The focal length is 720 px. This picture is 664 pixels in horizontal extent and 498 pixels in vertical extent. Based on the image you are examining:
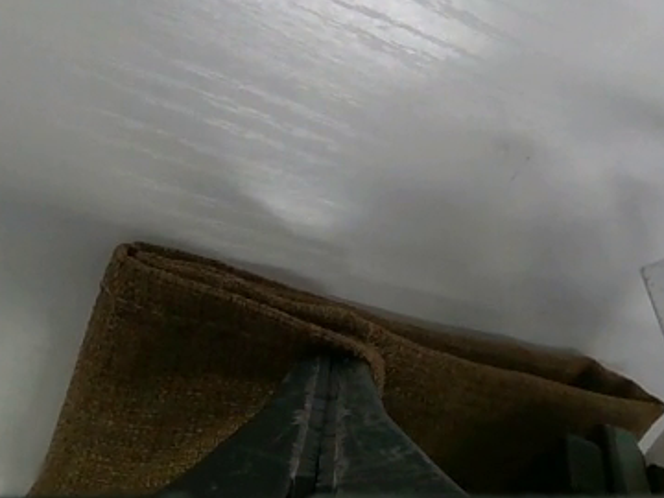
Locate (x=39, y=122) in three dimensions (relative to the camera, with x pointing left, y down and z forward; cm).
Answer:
(5.1, -2.2, 13.0)

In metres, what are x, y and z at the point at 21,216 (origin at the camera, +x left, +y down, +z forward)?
(0.058, -0.006, 0.136)

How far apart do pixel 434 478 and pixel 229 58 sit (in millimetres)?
90

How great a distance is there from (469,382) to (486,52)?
0.264 ft

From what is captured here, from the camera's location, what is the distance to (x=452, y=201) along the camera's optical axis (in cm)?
17.5

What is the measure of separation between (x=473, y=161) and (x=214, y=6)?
71 mm

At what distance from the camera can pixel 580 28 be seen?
16.7 cm

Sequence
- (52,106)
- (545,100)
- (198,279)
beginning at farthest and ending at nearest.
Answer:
(545,100) → (198,279) → (52,106)

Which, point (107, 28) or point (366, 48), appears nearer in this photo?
point (107, 28)

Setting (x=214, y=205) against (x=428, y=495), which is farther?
(x=214, y=205)

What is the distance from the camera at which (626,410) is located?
199mm

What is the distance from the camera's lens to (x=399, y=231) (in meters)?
0.172

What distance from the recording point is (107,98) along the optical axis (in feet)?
0.436

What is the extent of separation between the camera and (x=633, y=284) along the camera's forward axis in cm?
21.6

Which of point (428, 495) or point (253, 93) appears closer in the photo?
point (428, 495)

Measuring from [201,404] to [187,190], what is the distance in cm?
4.8

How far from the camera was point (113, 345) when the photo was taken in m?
0.148

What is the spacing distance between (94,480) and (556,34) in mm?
145

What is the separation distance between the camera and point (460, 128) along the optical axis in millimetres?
166

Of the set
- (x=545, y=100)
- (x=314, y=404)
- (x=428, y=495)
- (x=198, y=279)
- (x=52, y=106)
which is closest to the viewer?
(x=428, y=495)

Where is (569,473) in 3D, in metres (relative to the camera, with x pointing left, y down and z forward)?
(-0.054, 0.051, 0.160)

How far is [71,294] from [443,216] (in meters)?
0.086

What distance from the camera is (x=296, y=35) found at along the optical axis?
14.1cm
